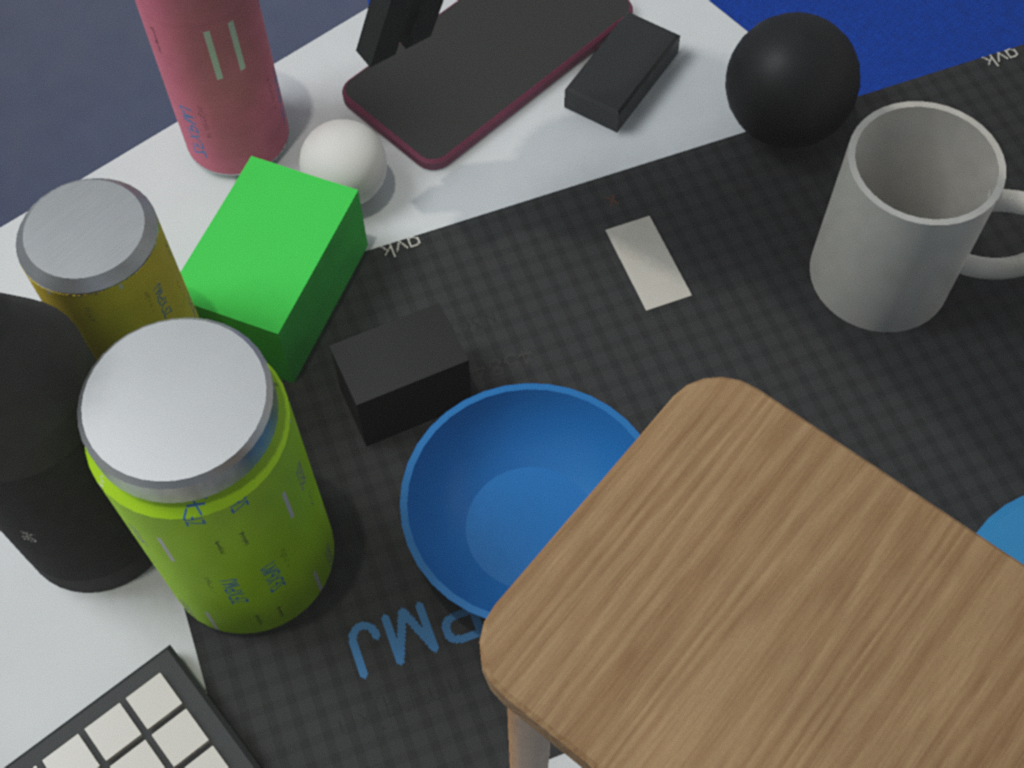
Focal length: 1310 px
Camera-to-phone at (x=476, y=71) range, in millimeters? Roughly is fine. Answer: approx. 690 millimeters
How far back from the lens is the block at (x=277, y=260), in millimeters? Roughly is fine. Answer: approx. 589 millimeters
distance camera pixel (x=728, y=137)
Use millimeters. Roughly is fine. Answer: approx. 677 millimeters
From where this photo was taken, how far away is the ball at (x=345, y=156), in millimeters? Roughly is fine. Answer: approx. 624 millimeters
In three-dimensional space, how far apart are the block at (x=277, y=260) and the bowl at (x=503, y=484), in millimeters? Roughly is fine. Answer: approx. 143 millimeters
